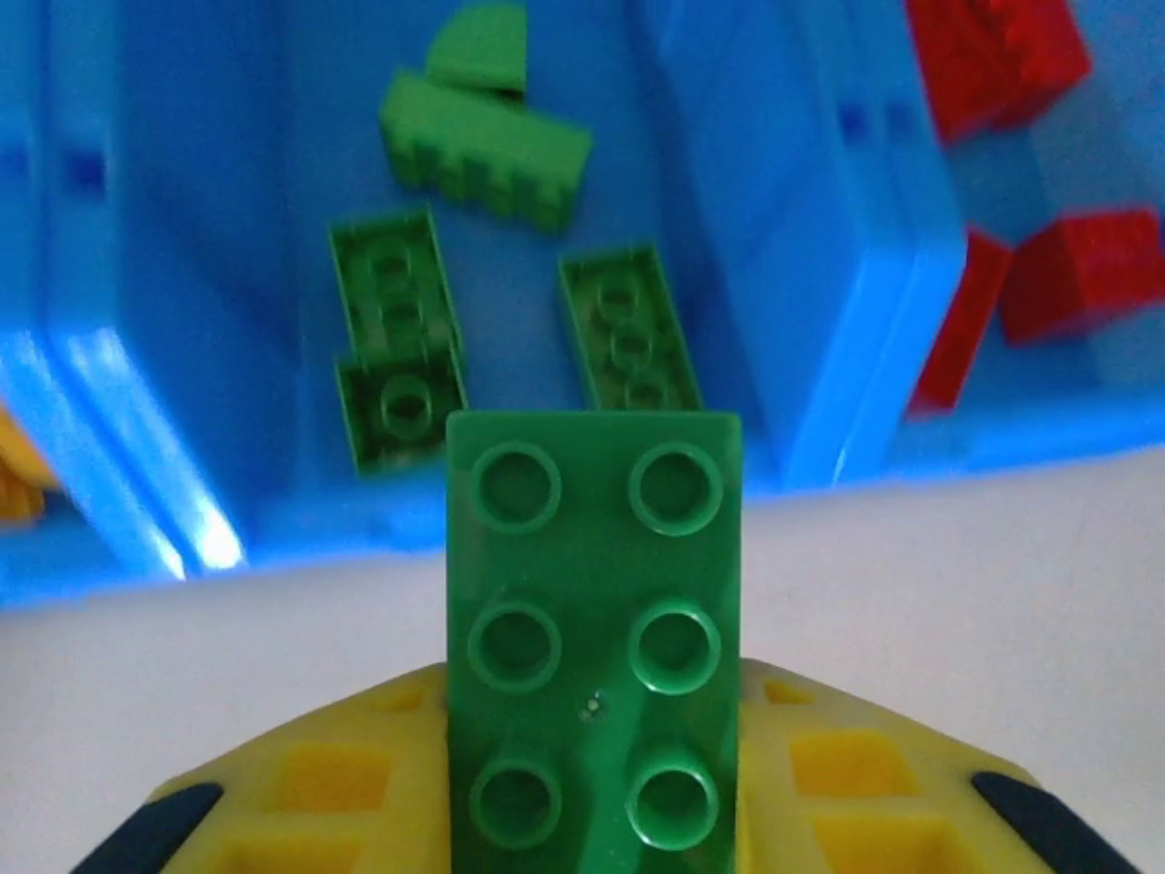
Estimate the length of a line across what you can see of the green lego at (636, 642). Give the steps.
Actual span ≈ 2.9 cm
Edge pixels: (448, 642), (738, 642)
Span in the image = 738 - 448 = 290 px
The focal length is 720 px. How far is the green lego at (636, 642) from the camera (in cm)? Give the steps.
Depth = focal length × actual span / span in the image = 720 × 2.9 / 290 = 7.2 cm
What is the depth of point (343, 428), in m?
0.222
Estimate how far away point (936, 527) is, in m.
0.242
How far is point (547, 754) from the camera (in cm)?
7.1
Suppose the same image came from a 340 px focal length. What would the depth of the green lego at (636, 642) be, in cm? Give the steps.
Depth = focal length × actual span / span in the image = 340 × 2.9 / 290 = 3.4 cm
